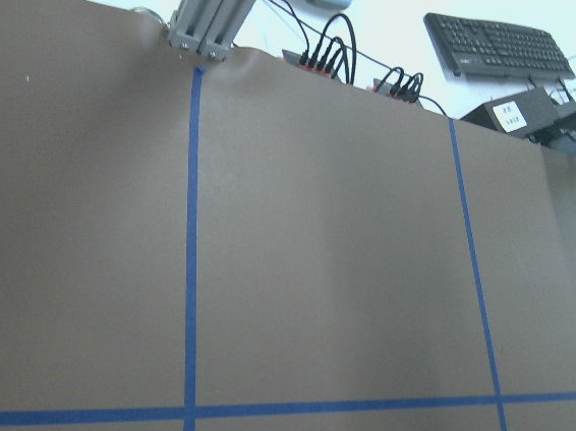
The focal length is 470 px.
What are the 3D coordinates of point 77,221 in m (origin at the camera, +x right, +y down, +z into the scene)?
(-0.188, 0.005, 0.417)

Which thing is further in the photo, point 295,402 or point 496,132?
point 496,132

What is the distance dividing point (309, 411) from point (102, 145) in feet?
1.08

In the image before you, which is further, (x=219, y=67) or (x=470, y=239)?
(x=470, y=239)

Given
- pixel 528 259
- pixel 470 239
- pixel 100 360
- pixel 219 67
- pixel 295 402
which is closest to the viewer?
pixel 100 360

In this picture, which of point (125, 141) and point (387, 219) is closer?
point (125, 141)

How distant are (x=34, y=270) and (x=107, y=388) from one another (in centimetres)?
11.5

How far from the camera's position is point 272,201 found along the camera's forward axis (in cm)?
52.5

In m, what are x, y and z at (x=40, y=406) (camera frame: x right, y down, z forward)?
(-0.191, 0.147, 0.355)

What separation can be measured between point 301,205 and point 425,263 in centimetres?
18.7

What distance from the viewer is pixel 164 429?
391 mm

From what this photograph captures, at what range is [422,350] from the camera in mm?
556

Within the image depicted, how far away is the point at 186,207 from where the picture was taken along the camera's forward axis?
0.47 m

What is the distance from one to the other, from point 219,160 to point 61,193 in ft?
0.54

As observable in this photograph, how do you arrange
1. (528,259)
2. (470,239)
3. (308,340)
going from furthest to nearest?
1. (528,259)
2. (470,239)
3. (308,340)

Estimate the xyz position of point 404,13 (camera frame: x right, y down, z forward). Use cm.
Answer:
(23.5, -40.7, 96.9)

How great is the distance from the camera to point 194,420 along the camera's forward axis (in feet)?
1.33

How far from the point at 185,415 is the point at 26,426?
0.12m

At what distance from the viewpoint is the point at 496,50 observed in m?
1.04

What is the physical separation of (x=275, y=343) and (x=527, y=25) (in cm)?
113.5

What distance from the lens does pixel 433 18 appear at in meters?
0.98

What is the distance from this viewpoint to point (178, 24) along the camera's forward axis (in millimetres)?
501

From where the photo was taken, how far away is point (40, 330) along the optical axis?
37.3cm
